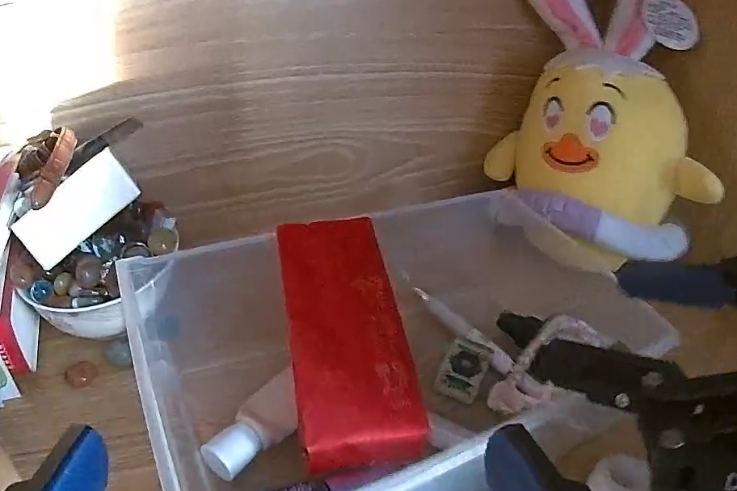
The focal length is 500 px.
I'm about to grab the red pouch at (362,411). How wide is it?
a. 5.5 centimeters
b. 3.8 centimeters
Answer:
a.
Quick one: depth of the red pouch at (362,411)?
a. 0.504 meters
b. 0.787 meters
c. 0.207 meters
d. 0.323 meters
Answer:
c.
